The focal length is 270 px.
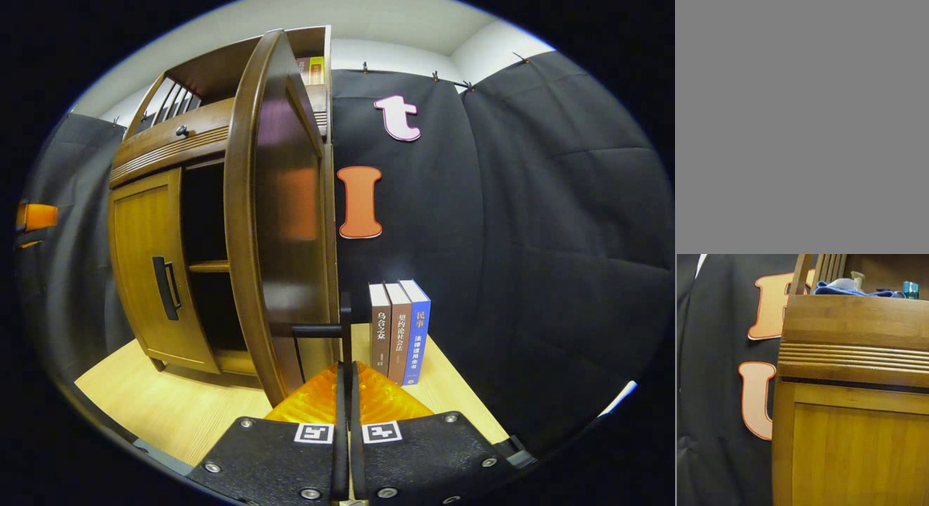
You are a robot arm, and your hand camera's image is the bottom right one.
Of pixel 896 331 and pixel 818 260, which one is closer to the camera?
pixel 896 331

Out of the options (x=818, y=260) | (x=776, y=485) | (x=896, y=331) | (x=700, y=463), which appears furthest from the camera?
(x=700, y=463)

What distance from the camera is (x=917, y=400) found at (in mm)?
356

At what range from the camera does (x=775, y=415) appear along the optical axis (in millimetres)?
423

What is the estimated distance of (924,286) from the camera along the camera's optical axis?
27.30 inches

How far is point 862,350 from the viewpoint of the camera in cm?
37.9

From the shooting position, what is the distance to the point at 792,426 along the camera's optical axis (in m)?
0.414

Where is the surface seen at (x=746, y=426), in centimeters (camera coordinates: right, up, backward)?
(-22.6, -19.8, -100.6)

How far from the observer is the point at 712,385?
3.488ft

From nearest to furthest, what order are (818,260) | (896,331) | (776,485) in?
(896,331)
(776,485)
(818,260)

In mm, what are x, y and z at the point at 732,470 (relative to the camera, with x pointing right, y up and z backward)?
(-317, -417, -1040)

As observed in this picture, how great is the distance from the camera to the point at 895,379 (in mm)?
359

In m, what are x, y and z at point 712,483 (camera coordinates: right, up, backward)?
(-0.420, -0.483, -1.023)

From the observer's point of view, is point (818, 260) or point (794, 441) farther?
point (818, 260)

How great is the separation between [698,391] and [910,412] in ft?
2.975

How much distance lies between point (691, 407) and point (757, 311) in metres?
0.507

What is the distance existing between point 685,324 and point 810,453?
93.5 cm

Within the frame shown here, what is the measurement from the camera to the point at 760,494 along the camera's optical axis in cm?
99.4

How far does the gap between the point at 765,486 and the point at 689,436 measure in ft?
1.259

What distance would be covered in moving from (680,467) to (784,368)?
82.2cm

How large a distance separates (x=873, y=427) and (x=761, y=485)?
78.5 centimetres

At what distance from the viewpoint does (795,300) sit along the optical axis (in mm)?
429
